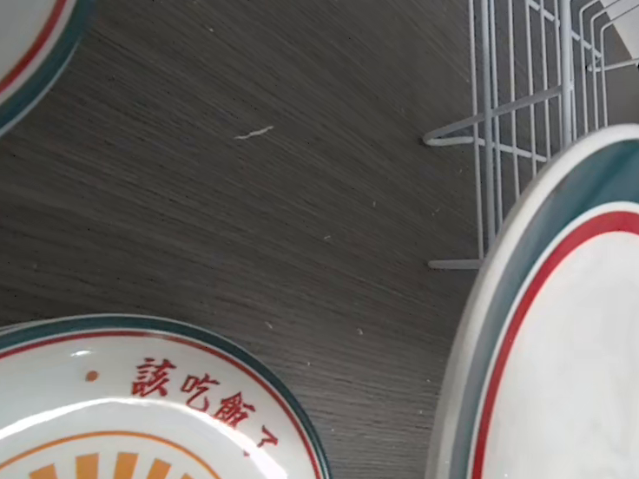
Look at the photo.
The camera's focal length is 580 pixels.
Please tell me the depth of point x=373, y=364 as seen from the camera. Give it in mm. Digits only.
330
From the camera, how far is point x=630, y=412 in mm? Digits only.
165
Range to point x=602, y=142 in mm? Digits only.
136
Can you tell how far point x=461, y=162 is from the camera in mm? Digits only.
407
